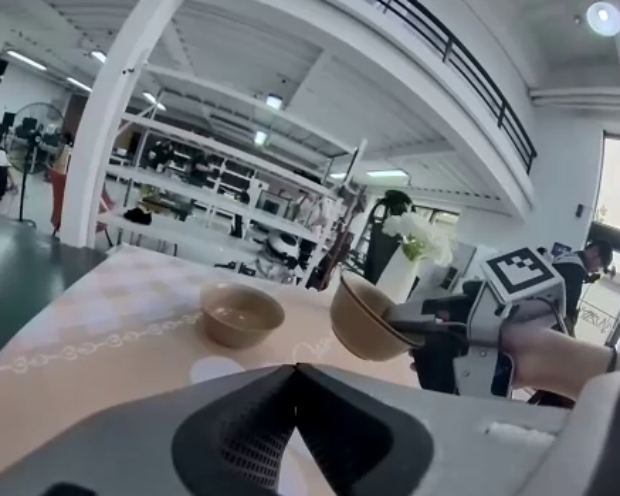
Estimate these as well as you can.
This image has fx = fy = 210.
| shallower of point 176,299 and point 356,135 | Point 176,299. |
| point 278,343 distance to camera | 29.4 centimetres. |
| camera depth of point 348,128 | 339.6 centimetres. |
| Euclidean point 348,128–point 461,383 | 393.8 centimetres. |
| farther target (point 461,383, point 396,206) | Point 396,206. |
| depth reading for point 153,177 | 148.3 centimetres. |
